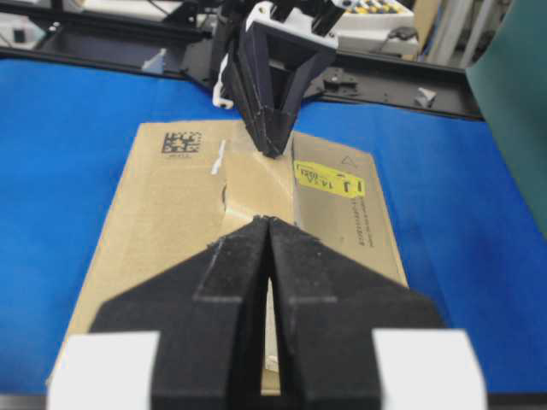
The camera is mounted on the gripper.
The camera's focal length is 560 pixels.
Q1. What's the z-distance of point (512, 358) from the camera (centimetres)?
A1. 47.3 cm

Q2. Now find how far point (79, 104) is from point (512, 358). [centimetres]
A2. 55.1 cm

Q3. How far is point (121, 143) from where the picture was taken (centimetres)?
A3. 63.0 cm

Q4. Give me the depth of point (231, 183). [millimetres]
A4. 398 mm

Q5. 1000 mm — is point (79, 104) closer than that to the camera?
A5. yes

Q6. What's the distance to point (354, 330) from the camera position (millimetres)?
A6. 87 mm

